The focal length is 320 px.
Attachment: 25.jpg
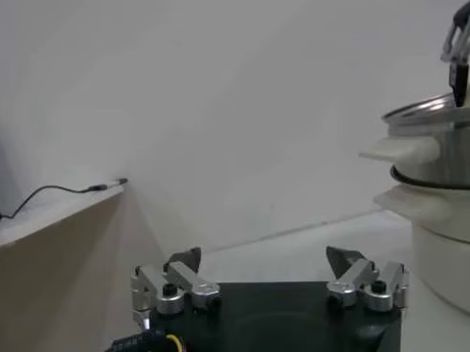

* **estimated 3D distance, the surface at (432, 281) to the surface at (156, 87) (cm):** 62.1
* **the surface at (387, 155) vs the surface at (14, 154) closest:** surface at (387, 155)
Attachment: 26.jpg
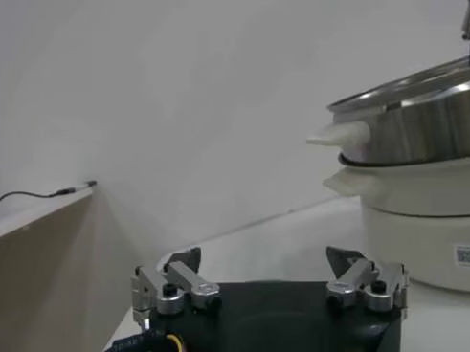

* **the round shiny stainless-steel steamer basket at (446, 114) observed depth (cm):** 26.3
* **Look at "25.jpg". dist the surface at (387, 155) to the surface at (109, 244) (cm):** 69.3
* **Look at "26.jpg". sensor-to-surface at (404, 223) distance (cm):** 32.6
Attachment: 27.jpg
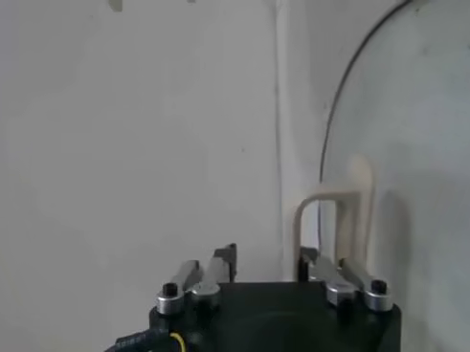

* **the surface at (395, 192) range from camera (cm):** 20.0
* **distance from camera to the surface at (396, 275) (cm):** 20.3
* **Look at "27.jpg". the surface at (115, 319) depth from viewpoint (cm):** 64.4
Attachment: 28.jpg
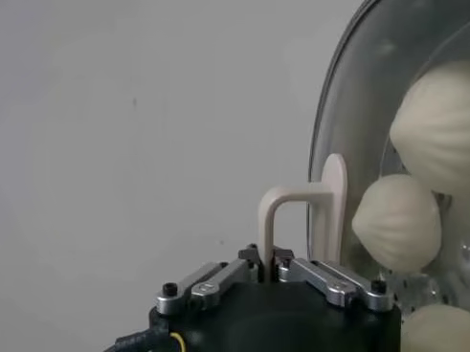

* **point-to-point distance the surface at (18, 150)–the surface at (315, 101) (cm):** 47.8
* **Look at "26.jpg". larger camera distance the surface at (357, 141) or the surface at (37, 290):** surface at (37, 290)
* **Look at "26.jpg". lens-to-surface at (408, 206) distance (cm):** 31.6
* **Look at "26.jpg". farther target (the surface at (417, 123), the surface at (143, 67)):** surface at (143, 67)
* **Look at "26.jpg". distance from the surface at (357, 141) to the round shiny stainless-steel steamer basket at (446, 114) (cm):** 8.6
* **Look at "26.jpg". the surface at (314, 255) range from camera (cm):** 49.9
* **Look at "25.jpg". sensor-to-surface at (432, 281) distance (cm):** 35.3
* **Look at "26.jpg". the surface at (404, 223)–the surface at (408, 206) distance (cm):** 2.3
